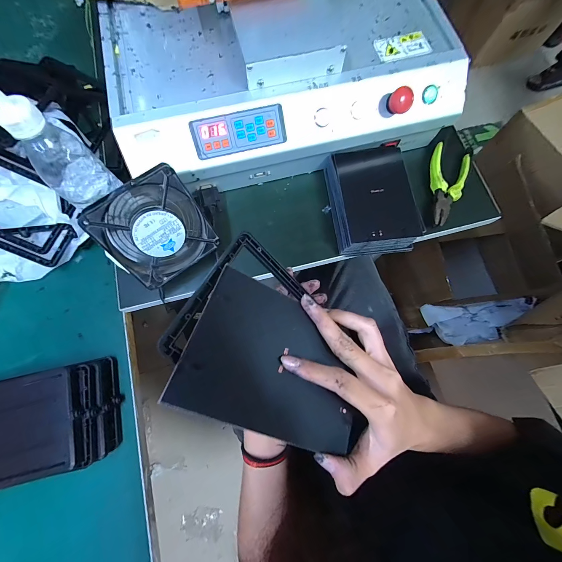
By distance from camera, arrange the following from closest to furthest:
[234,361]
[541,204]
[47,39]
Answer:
[234,361] → [47,39] → [541,204]

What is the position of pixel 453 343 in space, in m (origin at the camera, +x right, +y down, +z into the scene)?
(0.409, 0.147, 0.600)

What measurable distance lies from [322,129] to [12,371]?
0.545 metres

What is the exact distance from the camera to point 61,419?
30.8 cm

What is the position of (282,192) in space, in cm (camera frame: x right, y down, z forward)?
(0.2, -14.4, 41.4)

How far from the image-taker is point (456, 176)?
42.0 cm

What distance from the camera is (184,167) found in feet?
1.071

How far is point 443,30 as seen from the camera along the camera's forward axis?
340 mm

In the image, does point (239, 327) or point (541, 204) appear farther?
point (541, 204)

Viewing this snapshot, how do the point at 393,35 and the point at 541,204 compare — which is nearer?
the point at 393,35

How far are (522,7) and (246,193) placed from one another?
6.110 ft

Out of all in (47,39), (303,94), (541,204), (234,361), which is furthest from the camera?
(541,204)

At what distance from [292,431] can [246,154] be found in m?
0.320

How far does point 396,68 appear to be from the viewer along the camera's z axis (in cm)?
32.3

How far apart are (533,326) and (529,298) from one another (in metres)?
0.142

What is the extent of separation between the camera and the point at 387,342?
0.492m

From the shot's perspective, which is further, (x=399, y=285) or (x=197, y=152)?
(x=399, y=285)

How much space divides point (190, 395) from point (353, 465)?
13.2 centimetres

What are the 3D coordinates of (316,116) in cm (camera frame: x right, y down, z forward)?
(4.6, -21.3, 32.9)

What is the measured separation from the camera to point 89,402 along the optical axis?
319 mm

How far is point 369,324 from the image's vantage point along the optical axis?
21.7 centimetres

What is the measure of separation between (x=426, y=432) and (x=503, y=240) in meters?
0.749

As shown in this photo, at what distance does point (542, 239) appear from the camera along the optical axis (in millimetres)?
617
